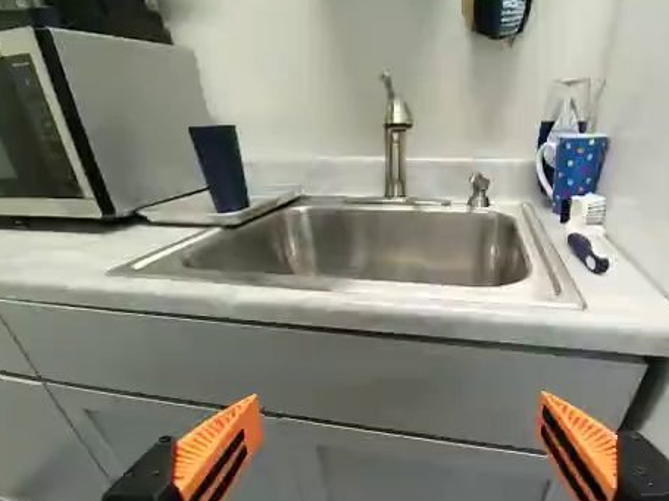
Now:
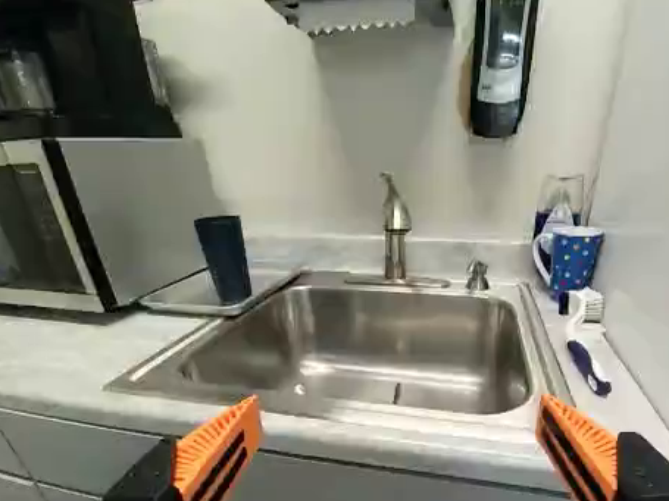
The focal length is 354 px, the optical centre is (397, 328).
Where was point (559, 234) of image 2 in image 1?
[564, 138]
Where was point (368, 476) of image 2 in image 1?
[369, 346]
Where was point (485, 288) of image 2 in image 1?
[487, 205]
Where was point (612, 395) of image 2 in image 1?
[609, 273]
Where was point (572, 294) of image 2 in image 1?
[574, 199]
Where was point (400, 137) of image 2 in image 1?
[401, 45]
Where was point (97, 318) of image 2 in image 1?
[97, 225]
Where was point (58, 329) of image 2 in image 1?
[58, 237]
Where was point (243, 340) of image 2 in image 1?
[243, 250]
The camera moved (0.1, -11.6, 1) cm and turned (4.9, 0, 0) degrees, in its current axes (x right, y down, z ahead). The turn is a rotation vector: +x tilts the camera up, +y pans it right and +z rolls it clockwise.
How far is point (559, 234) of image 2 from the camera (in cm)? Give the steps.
Match in image 1: (564, 138)
Lens distortion: small
Corrected for the turn = (564, 138) rotated by (-4.9, 0, 0) degrees = (557, 175)
Parallax in y = 175 - 234 = -59 px
Pixels from centre = 175 - 328 = -153 px
Depth = (focal length · move down - pixels from centre · move ahead) / parallax = (354 · (-11.6) - (-153) · 1) / (-59) = (-4106.4 - (-153)) / (-59) = -3953.4 / (-59) = 67.0 cm
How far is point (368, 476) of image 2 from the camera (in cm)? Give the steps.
Match in image 1: (369, 346)
Lens distortion: small
Corrected for the turn = (369, 346) rotated by (-4.9, 0, 0) degrees = (369, 377)
Parallax in y = 377 - 476 = -99 px
Pixels from centre = 377 - 328 = 49 px
Depth = (focal length · move down - pixels from centre · move ahead) / parallax = (354 · (-11.6) - 49 · 1) / (-99) = (-4106.4 - 49) / (-99) = -4155.4 / (-99) = 42.0 cm
